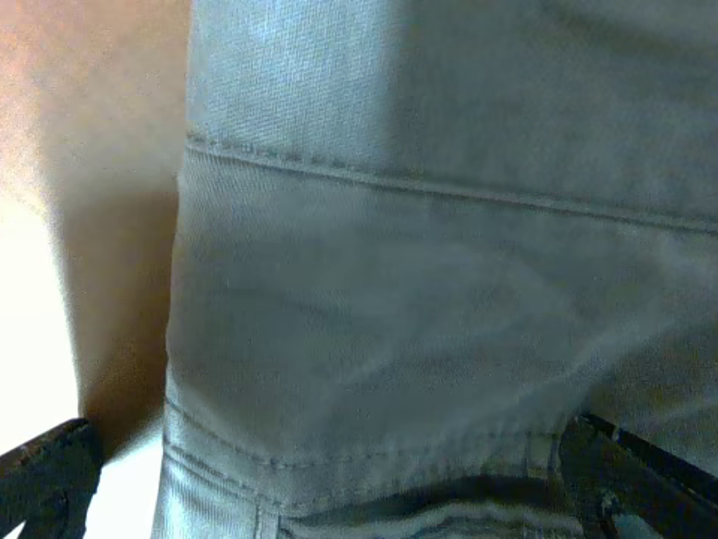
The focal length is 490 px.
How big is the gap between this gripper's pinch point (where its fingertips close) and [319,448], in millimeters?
4

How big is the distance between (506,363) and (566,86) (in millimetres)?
50

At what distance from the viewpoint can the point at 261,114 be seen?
0.247 ft

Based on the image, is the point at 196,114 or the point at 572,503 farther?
the point at 572,503

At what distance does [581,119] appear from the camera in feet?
0.278

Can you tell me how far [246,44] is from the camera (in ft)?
0.238

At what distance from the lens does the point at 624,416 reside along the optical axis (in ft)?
0.331

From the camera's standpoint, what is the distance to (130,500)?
97mm

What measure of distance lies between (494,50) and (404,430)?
0.227 feet

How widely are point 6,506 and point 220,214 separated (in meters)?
0.053

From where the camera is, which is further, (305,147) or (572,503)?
(572,503)

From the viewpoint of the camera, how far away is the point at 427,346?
0.091 m

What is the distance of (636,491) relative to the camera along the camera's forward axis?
76 mm

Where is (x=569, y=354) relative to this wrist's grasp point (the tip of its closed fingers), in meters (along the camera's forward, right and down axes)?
(0.001, 0.047, -0.018)

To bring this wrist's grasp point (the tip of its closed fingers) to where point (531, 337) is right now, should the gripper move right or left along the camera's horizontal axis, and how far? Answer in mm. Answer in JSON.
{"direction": "right", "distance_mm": 39}

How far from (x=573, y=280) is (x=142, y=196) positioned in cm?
7.8

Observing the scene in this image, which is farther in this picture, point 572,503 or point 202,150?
point 572,503

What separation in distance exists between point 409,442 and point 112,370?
0.058 metres

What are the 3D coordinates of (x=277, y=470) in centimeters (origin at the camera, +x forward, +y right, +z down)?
(9.1, -1.6, 3.8)

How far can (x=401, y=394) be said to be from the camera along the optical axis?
9.2cm

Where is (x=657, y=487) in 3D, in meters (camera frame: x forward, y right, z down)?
(0.072, 0.043, 0.031)

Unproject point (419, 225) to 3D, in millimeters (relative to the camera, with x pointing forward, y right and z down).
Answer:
(84, 10, -8)

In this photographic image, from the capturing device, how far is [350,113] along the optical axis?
77 mm
